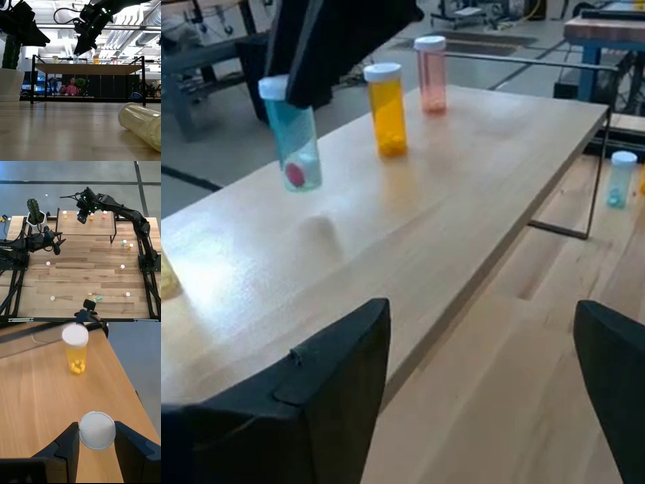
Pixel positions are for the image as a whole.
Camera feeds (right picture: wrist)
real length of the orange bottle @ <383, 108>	6 cm
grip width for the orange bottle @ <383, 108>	2 cm
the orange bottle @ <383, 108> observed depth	31 cm
